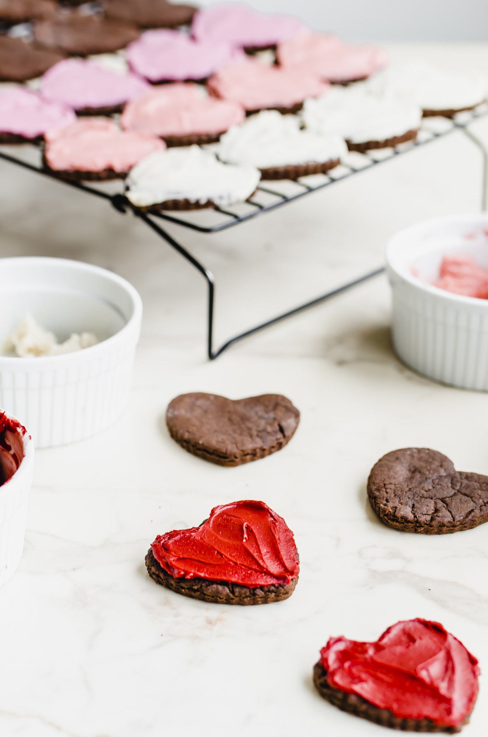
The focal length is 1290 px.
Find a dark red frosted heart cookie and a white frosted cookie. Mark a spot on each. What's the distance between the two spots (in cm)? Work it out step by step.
Dark red frosted heart cookie: at (228, 556), depth ≈ 51.4 cm
White frosted cookie: at (189, 181), depth ≈ 63.6 cm
Gap in the image plane ≈ 16.9 cm
Depth gap = 63.6 − 51.4 = 12.2 cm
Total distance = √(gap in the image plane² + depth gap²) = √(16.9² + 12.2²) = 20.8 cm
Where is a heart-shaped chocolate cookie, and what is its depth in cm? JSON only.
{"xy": [402, 678], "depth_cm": 47.0}
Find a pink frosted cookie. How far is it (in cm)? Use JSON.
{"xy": [182, 115], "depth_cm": 71.6}
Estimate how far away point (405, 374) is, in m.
0.669
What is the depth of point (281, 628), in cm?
50.6
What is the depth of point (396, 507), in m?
0.550
